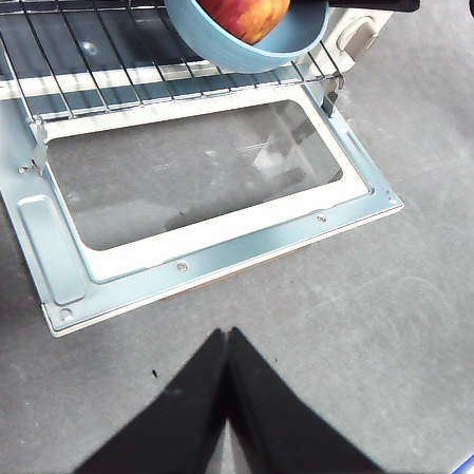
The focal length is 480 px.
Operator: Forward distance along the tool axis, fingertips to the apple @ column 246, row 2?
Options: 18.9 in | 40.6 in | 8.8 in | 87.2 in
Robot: 8.8 in
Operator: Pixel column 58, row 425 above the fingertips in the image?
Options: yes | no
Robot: no
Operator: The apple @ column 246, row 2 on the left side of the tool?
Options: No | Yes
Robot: No
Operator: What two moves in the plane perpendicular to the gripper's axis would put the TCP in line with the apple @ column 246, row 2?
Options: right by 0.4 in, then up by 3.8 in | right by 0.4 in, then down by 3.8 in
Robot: right by 0.4 in, then up by 3.8 in
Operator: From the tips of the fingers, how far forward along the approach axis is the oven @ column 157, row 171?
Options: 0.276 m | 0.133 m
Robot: 0.276 m
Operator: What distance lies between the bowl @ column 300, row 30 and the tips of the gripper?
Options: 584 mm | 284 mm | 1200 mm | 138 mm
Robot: 284 mm
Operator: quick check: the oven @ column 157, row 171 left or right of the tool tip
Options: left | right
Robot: left
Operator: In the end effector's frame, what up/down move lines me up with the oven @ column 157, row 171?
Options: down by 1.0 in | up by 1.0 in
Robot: down by 1.0 in
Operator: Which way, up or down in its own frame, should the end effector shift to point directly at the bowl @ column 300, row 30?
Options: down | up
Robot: up
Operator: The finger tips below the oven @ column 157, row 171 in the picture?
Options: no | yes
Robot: yes
